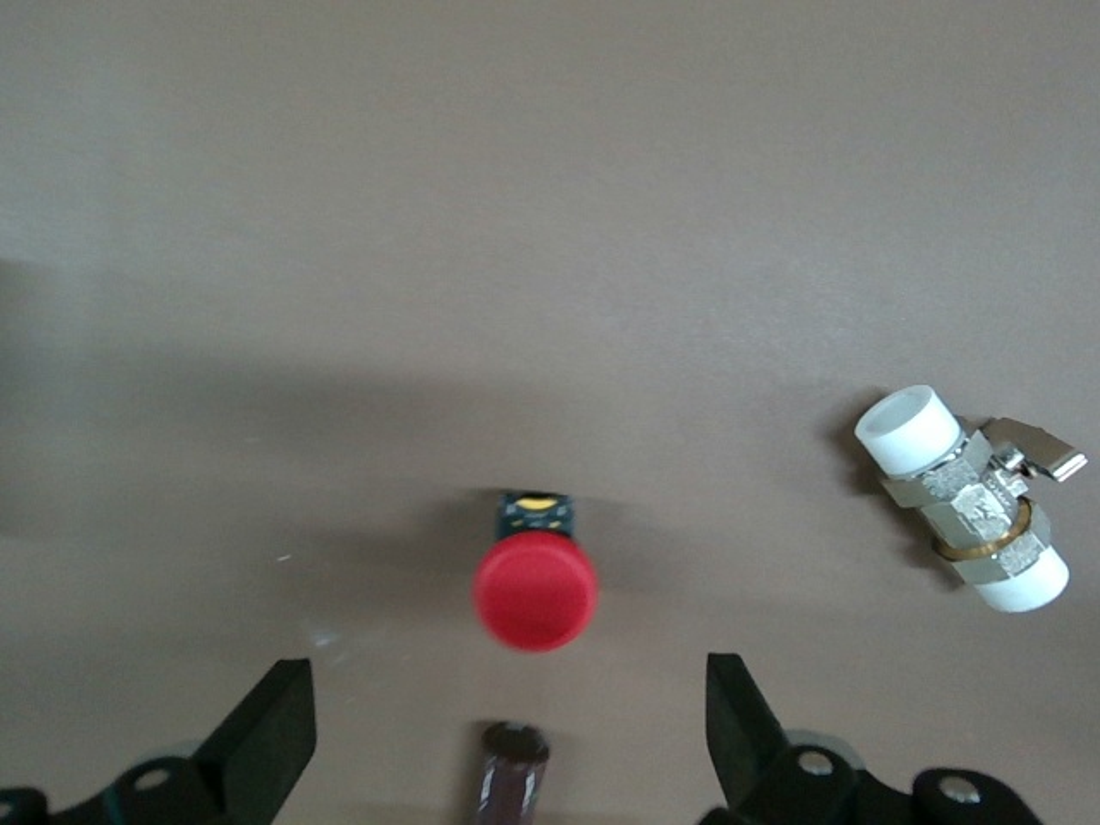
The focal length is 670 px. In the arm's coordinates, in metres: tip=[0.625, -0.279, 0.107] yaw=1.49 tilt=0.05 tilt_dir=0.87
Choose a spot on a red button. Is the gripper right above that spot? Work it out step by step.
Red button: pixel (537, 588)
Going straight down, the gripper lands at: (516, 605)
Error right in the picture: about 0.007 m
Error up in the picture: about 0.005 m
Picture right, in the arm's axes = (cos(yaw), sin(yaw)) = (cos(1.49), sin(1.49)) = (0.081, 0.997)
Picture up, in the arm's axes = (-sin(yaw), cos(yaw)) = (-0.997, 0.081)
Move = error right * picture right + error up * picture up = 0.007 * (0.081, 0.997) + 0.005 * (-0.997, 0.081) = (-0.004, 0.007) m
Goal = tip + move = (0.625, -0.279) + (-0.004, 0.007) = (0.621, -0.272) m
Distance to move = sqrt((-0.004)^2 + 0.007^2) = 0.008 m
Lined up (within 0.02 m)? 0.008 < 0.02, so yes
